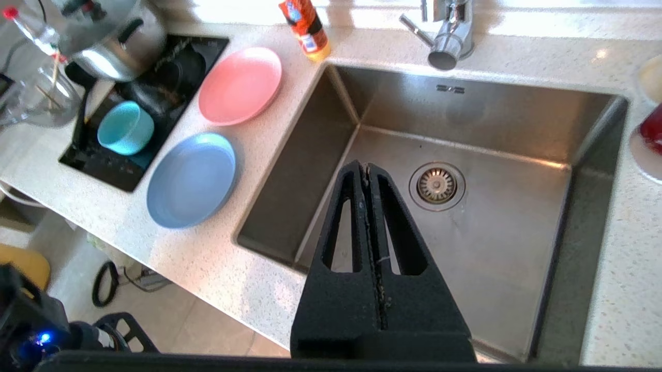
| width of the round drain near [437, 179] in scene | 11.1 cm. |
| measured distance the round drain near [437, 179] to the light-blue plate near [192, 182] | 49.7 cm. |
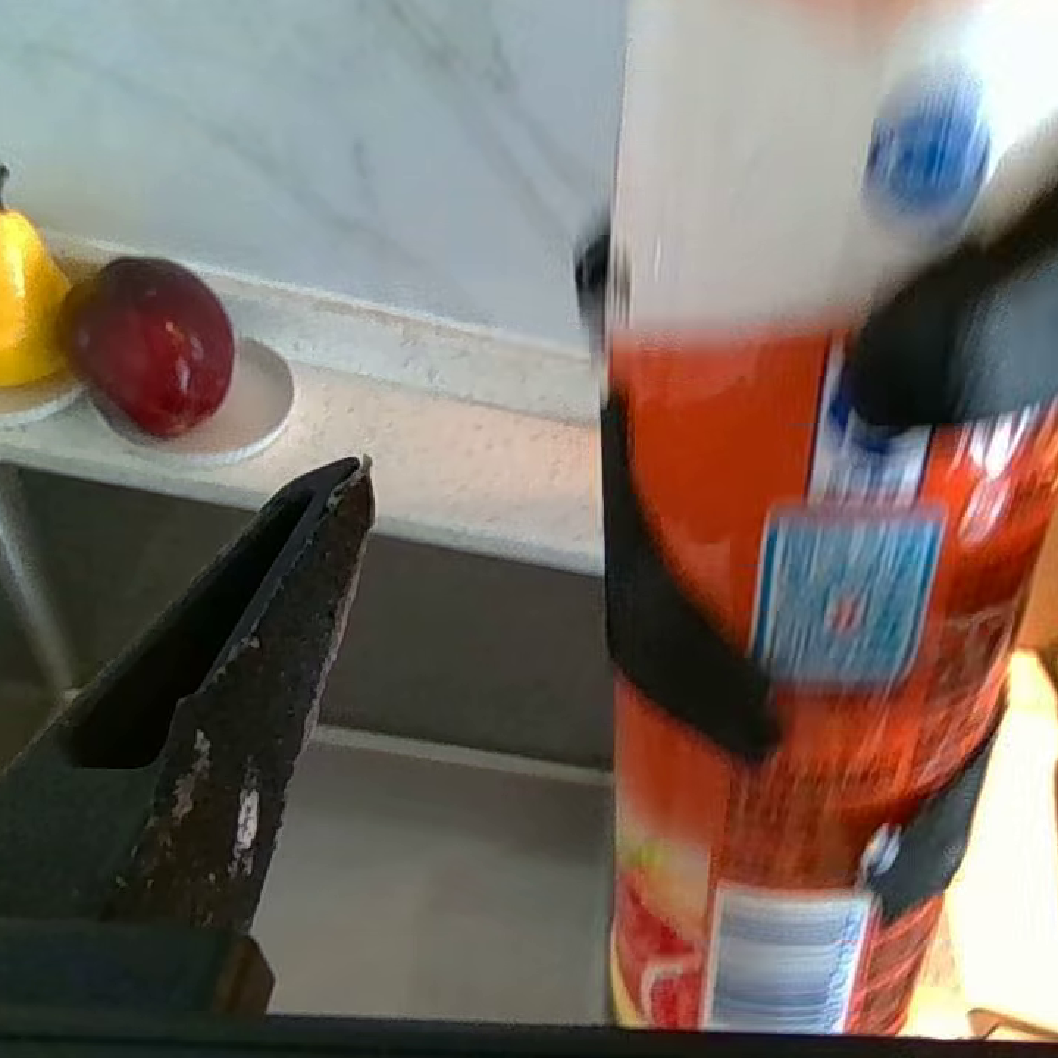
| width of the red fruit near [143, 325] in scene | 7.2 cm. |
